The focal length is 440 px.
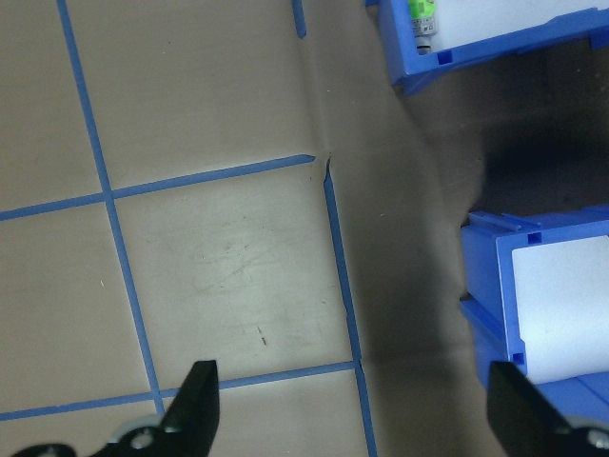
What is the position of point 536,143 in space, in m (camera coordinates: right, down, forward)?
(0.235, -0.089, 0.455)

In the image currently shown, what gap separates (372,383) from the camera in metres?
0.501

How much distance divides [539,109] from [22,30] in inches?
21.50

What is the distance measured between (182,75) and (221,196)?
0.132m

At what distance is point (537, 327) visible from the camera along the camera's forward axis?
46.4cm

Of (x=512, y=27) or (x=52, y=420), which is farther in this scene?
(x=52, y=420)

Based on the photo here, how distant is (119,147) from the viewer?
0.477 metres

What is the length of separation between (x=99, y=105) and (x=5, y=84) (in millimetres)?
106

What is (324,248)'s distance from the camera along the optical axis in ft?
1.579

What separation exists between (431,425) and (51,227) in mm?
485

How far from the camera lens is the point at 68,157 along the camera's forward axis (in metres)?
0.481

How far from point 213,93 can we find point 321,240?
19.3cm

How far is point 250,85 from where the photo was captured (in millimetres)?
461

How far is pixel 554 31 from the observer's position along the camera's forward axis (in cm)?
33.2

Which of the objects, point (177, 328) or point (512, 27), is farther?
point (177, 328)

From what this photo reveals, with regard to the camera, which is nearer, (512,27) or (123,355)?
(512,27)

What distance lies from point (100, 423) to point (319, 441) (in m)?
0.262

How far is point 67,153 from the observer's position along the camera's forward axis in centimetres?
48.0

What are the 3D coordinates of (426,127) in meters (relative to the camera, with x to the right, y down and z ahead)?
(0.123, -0.106, 0.458)

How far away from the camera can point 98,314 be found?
50.5 centimetres

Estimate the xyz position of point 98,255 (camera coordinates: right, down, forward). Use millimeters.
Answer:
(-236, 30, 495)
